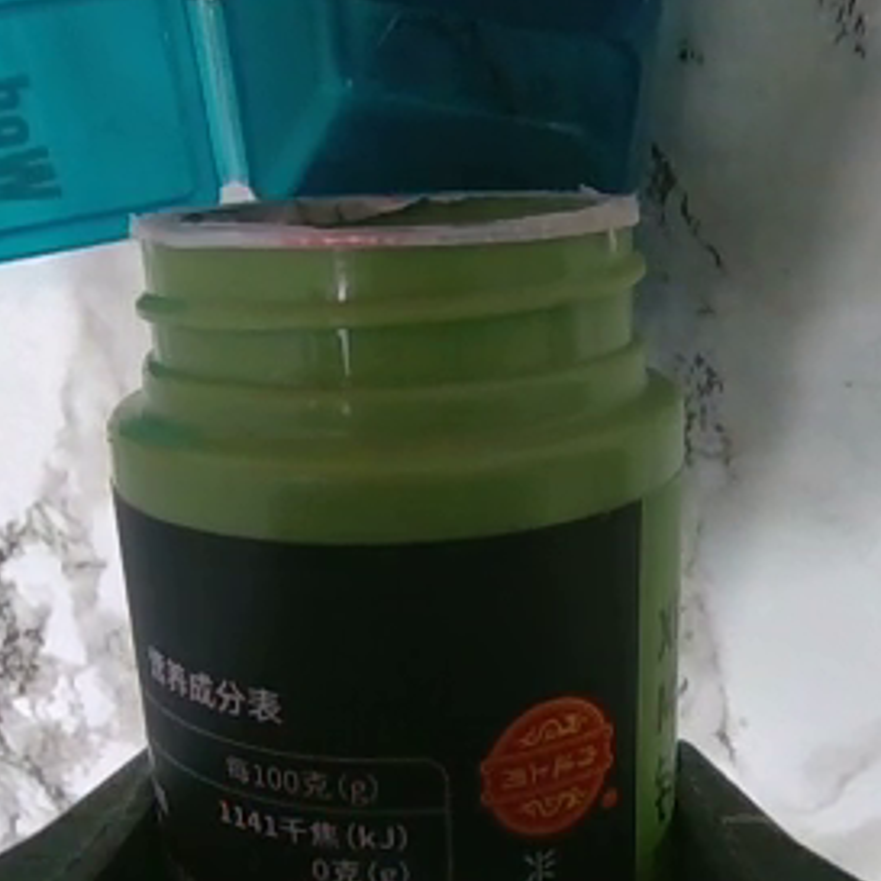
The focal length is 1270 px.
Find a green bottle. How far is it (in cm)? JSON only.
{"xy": [398, 443], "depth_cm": 9.1}
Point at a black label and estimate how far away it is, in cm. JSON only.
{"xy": [392, 734], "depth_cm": 9.7}
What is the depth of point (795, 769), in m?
0.233
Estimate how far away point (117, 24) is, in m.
0.111
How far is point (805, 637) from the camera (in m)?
0.200
